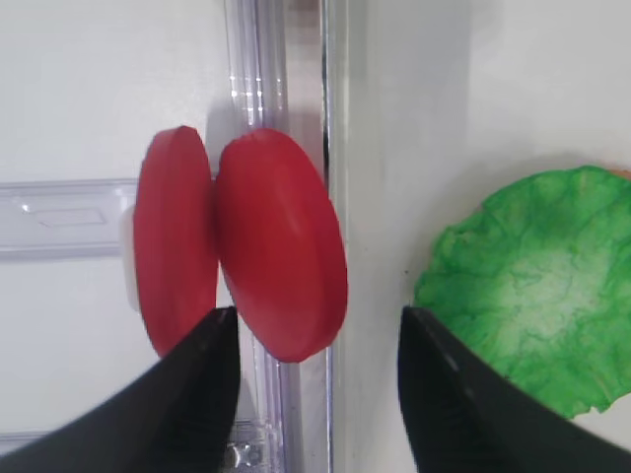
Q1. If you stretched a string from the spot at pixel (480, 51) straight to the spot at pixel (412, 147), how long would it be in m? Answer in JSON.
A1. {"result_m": 0.045}

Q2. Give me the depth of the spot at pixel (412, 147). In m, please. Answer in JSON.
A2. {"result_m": 0.203}

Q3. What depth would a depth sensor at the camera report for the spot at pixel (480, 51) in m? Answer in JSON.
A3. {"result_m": 0.192}

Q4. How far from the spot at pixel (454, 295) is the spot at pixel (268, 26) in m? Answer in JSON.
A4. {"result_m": 0.132}

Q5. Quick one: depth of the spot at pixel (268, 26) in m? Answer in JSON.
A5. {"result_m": 0.186}

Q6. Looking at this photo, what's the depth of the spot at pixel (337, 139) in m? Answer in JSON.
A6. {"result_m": 0.201}

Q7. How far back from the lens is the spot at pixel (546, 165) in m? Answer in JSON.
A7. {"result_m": 0.207}

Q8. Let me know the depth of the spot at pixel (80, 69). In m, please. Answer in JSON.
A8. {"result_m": 0.189}

